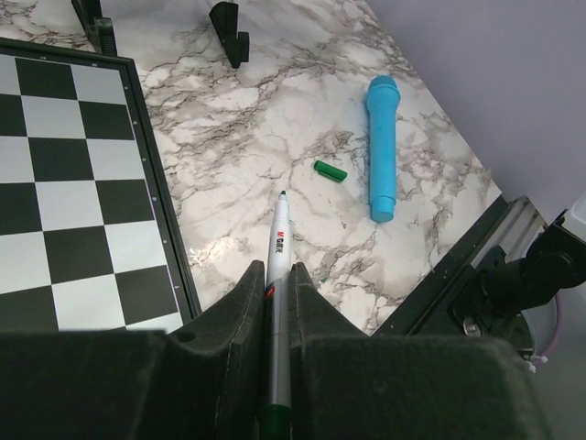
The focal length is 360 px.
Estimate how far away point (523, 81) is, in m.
0.62
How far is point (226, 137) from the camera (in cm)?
36.7
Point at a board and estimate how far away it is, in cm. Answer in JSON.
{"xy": [92, 254], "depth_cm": 23.5}
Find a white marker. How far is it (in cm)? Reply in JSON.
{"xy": [276, 269], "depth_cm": 13.8}
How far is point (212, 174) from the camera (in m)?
0.34
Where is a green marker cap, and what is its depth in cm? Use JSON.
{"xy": [326, 170], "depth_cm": 41.7}
